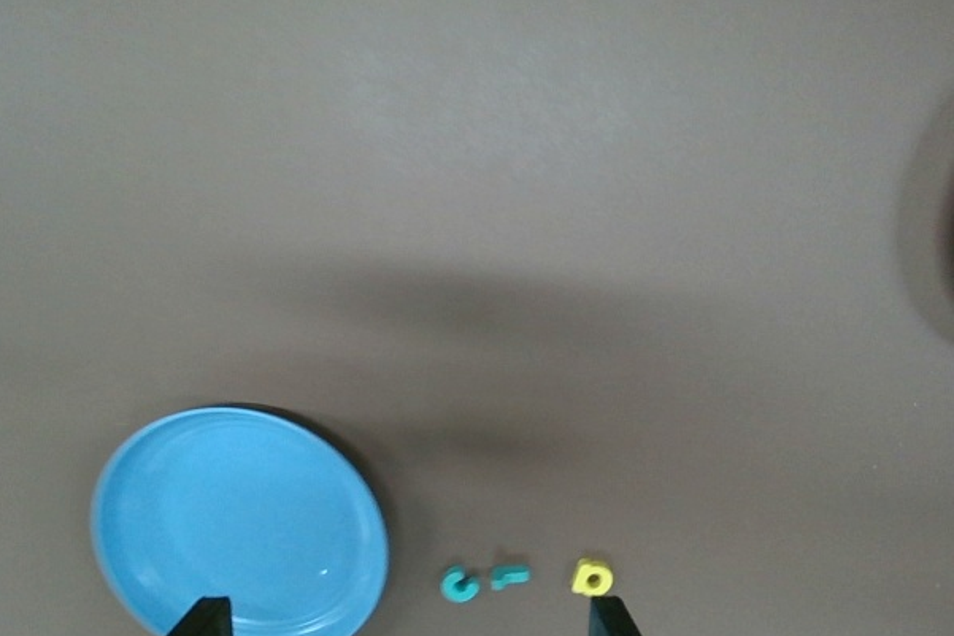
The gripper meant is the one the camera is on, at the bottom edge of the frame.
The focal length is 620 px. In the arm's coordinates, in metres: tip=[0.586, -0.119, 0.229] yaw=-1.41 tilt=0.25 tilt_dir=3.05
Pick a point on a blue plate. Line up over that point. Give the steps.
Blue plate: at (221, 501)
Where the gripper would land: (456, 356)
Offset right in the picture ≈ -0.164 m
Offset up in the picture ≈ -0.102 m
Picture right, in the arm's axes = (cos(yaw), sin(yaw)) = (cos(-1.41), sin(-1.41)) = (0.160, -0.987)
Picture up, in the arm's axes = (-sin(yaw), cos(yaw)) = (0.987, 0.160)
Move = offset right * picture right + offset up * picture up = -0.164 * (0.160, -0.987) + (-0.102) * (0.987, 0.160) = (-0.127, 0.146) m
New position = tip + move = (0.586, -0.119) + (-0.127, 0.146) = (0.459, 0.027) m
Distance to move = sqrt((-0.127)^2 + 0.146^2) = 0.194 m
Already lined up (within 0.02 m)? 0.194 >= 0.02, so no
